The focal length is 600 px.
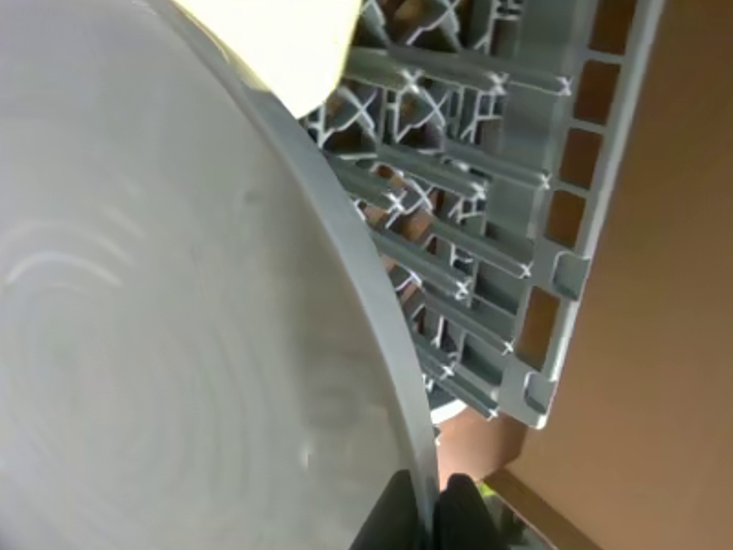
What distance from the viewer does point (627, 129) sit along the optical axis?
331mm

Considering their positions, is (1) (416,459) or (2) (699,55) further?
(2) (699,55)

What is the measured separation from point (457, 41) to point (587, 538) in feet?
1.582

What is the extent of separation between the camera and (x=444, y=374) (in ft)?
1.278

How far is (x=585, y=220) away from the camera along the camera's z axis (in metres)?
0.353

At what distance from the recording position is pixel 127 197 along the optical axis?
0.128 m

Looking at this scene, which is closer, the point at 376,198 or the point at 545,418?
the point at 376,198

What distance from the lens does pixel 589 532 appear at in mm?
551

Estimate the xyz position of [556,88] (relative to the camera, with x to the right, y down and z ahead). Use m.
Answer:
(0.108, -0.106, 0.331)

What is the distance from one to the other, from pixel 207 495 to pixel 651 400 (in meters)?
0.400

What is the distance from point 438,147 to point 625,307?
7.98 inches

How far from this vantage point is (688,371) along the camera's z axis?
0.407 meters

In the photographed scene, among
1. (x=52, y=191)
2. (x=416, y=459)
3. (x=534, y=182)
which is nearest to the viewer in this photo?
(x=416, y=459)

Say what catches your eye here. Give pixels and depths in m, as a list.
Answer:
- bowl (279,0): 0.164 m

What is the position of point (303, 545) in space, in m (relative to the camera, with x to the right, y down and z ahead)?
(-0.013, 0.056, 0.123)

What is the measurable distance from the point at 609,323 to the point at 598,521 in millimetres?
210

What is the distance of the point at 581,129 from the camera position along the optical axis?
34.5 cm

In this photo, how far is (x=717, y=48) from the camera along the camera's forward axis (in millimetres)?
332
